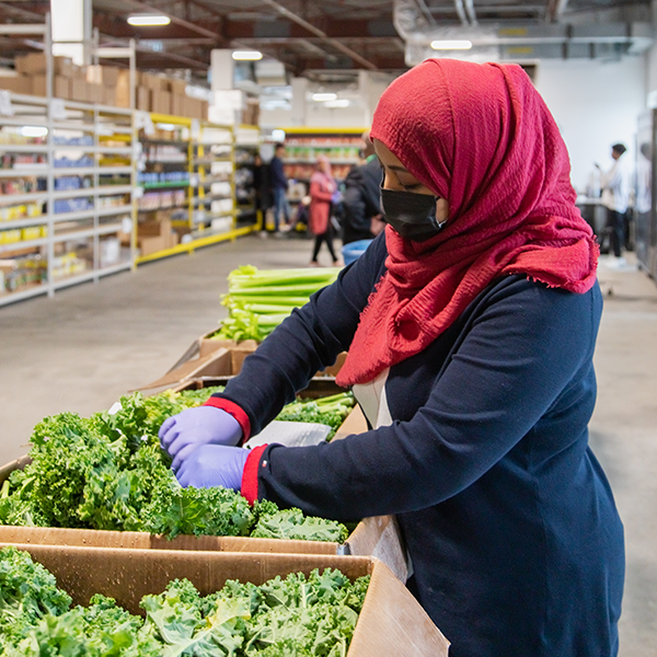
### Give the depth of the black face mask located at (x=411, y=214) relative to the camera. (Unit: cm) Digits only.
196.1

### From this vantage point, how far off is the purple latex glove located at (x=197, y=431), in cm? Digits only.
210.5

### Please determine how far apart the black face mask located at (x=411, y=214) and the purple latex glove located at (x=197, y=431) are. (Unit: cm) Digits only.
51.4

